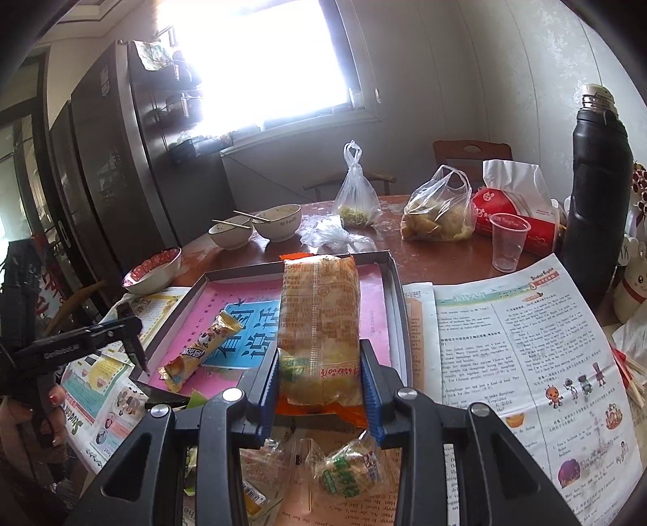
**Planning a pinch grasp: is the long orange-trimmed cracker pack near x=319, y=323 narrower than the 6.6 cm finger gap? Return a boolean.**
true

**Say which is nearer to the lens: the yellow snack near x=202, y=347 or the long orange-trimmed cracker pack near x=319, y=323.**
long orange-trimmed cracker pack

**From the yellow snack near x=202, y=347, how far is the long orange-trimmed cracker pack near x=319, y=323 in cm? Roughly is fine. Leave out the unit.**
20

